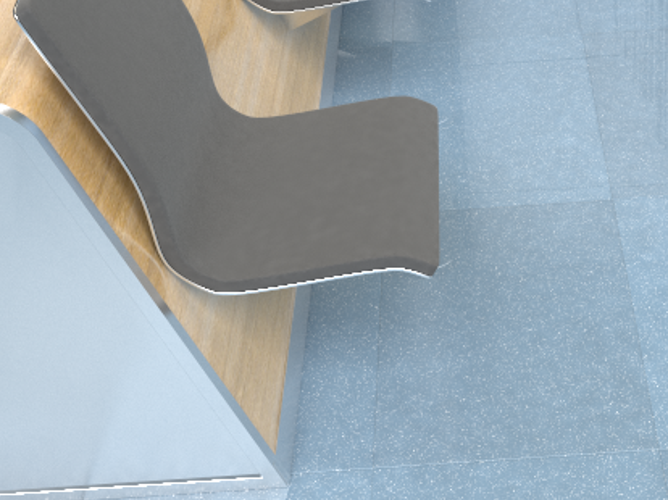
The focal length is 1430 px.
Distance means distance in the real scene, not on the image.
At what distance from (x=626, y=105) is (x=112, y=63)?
1498mm

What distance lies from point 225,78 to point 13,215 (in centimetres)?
79

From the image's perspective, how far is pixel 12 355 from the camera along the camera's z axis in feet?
7.73

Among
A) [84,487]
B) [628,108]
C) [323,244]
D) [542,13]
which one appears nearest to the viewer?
[323,244]

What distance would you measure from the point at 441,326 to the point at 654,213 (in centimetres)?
56

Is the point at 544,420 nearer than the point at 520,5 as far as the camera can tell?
Yes

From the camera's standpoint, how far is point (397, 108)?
8.70 ft

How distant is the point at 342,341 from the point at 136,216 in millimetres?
621

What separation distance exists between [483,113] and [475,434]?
1055mm

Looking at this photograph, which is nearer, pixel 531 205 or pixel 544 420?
pixel 544 420

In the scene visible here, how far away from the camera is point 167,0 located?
2.53 metres

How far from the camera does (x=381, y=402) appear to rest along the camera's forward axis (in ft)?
8.65

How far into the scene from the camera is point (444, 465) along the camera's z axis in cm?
249

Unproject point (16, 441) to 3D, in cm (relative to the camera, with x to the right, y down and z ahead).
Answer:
(-52, 31, 247)

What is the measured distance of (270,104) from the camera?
307 centimetres

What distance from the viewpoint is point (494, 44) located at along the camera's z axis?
143 inches

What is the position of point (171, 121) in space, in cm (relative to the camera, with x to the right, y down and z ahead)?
(-26, -21, 238)

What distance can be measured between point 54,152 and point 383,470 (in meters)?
0.81

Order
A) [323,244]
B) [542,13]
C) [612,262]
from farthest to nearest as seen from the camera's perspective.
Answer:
[542,13] → [612,262] → [323,244]

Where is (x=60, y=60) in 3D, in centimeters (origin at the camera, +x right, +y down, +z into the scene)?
(-39, -28, 211)

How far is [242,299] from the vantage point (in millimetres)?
2592

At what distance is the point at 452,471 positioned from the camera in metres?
2.48
